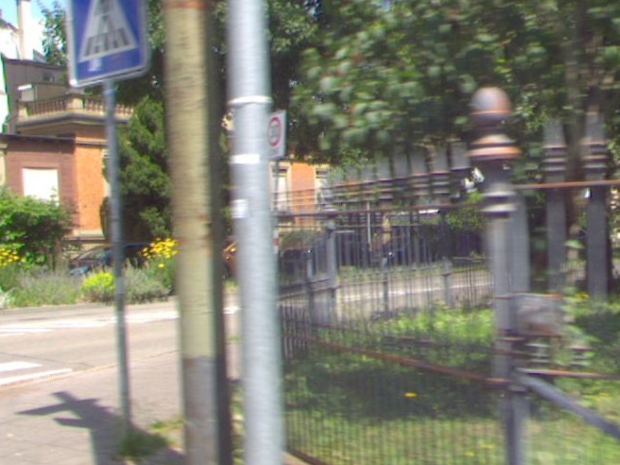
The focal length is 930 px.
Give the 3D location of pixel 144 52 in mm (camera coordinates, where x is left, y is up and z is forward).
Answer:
(926, 1004, 5682)

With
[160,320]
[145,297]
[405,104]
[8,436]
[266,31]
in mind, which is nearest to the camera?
[266,31]

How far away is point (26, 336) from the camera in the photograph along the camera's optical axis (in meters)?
14.7

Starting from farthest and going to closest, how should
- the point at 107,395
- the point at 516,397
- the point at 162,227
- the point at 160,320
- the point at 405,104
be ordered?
the point at 162,227
the point at 160,320
the point at 107,395
the point at 516,397
the point at 405,104

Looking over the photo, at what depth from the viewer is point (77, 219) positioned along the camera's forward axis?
37.1m

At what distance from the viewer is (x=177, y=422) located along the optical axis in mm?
6605

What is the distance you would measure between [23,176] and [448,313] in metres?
27.9

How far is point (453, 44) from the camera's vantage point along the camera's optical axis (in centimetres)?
455

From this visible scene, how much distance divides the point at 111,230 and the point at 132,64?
32800 mm

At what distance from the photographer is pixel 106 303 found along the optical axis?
2252cm

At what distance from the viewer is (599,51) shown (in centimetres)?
514

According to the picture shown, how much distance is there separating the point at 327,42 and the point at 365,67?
0.38 meters

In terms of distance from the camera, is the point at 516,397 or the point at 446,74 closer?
the point at 446,74

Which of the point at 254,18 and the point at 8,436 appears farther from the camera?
the point at 8,436

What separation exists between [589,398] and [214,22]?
2816mm

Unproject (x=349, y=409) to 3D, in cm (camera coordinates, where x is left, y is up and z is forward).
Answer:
(-25, -102, 555)

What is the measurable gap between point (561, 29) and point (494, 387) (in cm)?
224

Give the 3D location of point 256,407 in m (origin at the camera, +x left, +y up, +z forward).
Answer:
(0.31, -1.05, 5.88)

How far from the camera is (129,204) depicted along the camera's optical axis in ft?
118

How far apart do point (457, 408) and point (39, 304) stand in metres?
18.0

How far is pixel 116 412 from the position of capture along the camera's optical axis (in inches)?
294

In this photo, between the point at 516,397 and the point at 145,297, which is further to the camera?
the point at 145,297

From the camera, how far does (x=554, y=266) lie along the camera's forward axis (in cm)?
521
